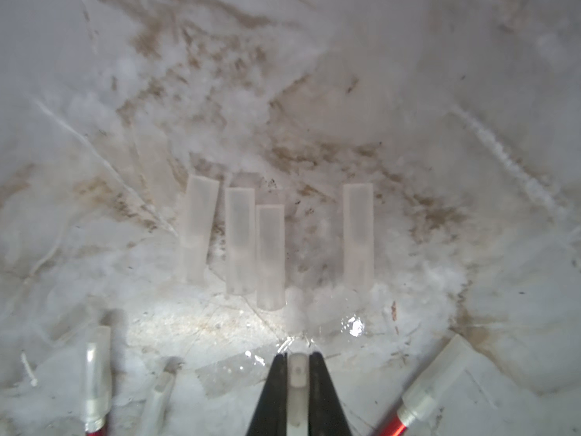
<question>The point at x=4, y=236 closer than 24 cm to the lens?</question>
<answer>Yes.</answer>
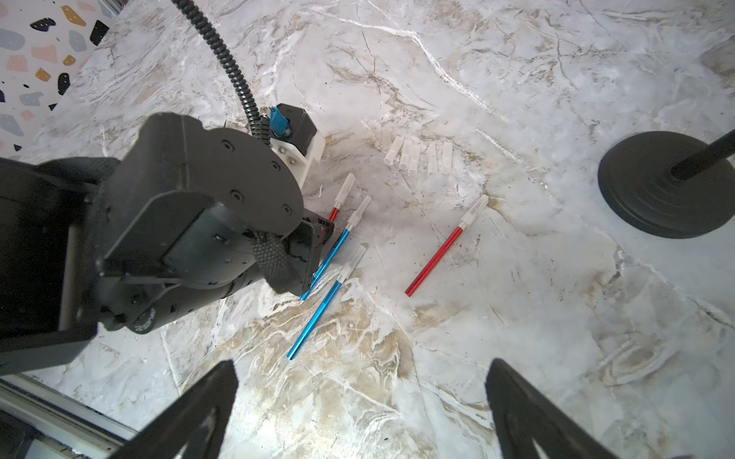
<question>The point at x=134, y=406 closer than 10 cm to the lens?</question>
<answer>No.</answer>
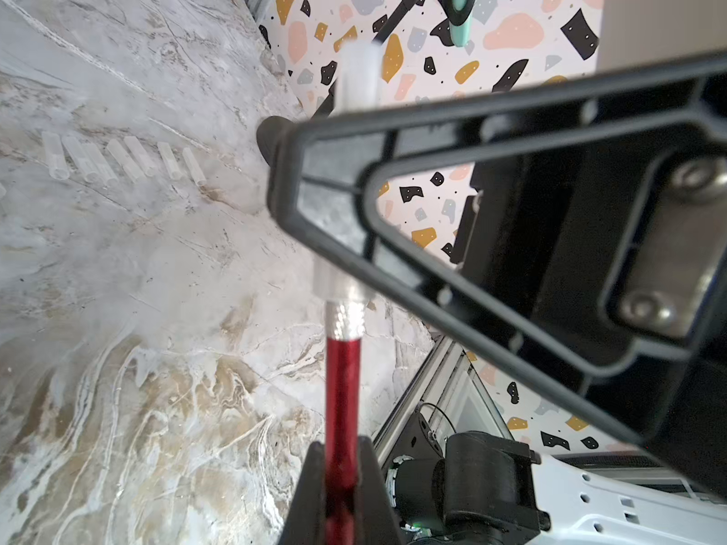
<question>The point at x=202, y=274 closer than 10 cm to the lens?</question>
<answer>No.</answer>
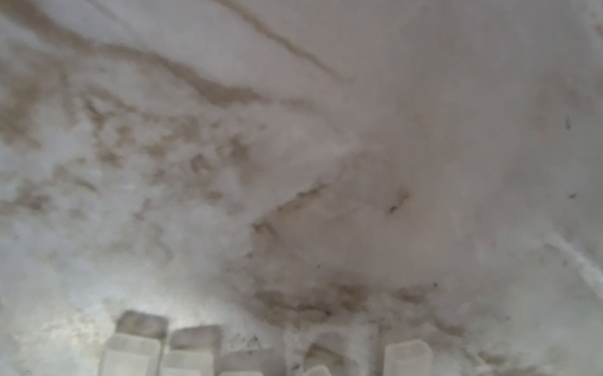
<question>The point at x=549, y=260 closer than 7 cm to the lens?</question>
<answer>No.</answer>
